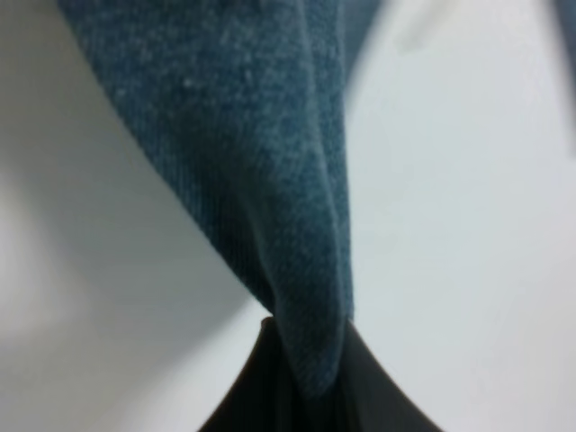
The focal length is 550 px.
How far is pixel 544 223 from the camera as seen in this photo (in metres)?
0.303

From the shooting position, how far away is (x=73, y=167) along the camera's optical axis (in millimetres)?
180

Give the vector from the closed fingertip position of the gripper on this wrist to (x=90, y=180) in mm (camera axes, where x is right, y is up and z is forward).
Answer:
(-69, 42, 64)

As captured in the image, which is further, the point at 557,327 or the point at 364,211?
the point at 557,327

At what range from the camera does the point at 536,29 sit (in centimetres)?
23.1

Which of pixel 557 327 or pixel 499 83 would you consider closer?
pixel 499 83

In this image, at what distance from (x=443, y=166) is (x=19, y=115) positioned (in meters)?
0.172

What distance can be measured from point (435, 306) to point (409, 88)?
0.421ft

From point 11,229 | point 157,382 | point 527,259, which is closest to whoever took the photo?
point 11,229

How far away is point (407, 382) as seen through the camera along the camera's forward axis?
0.318 meters

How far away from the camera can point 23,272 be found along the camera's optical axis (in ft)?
0.616

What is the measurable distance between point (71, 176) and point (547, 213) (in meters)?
0.243

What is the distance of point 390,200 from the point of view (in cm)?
24.5

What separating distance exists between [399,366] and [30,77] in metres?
0.236

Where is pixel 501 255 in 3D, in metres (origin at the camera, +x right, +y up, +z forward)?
(0.115, -0.021, 0.300)

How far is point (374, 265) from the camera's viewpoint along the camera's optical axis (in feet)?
0.857

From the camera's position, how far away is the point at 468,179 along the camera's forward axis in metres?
0.260

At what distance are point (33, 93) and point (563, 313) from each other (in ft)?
1.098

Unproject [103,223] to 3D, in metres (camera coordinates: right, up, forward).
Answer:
(-0.065, -0.003, 0.193)

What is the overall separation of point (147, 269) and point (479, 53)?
158 mm

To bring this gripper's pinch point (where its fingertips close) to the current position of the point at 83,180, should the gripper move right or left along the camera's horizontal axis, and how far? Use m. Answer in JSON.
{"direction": "left", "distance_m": 0.071}

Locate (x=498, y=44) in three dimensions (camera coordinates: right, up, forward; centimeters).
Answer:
(8.6, 7.1, 23.0)

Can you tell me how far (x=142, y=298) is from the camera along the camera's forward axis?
0.698 ft

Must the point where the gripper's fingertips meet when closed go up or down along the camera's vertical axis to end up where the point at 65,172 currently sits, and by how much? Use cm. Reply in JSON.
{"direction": "up", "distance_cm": 4.4}

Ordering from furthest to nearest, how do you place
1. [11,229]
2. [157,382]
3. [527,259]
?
1. [527,259]
2. [157,382]
3. [11,229]

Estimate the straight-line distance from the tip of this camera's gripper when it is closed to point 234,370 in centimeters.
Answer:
14.1
